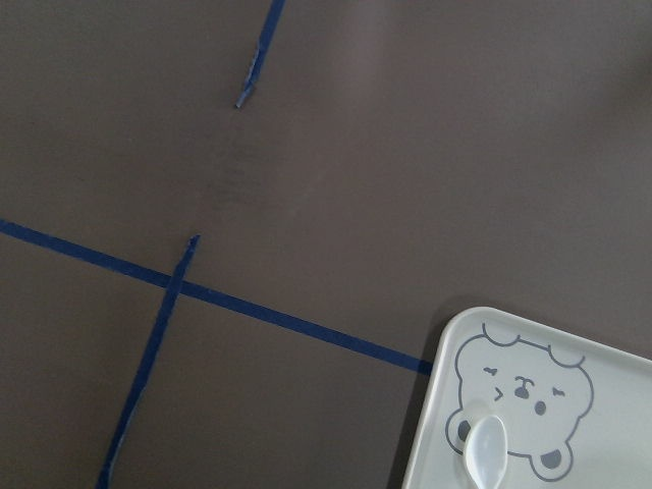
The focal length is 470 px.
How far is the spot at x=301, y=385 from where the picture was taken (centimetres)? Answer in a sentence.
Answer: The spot at x=301, y=385 appears at a camera distance of 35.4 cm.
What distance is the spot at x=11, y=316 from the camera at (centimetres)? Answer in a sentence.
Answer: Seen from the camera, the spot at x=11, y=316 lies at a depth of 34.7 cm.
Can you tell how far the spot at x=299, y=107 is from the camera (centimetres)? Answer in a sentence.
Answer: The spot at x=299, y=107 has a depth from the camera of 38.4 cm.
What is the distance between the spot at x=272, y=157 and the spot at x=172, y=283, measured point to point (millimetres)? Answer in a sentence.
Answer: The segment joining the spot at x=272, y=157 and the spot at x=172, y=283 has a length of 125 mm.
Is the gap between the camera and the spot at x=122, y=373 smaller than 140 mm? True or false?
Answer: False.
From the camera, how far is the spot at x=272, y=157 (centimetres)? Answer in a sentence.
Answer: Measured from the camera, the spot at x=272, y=157 is 37.7 cm away.
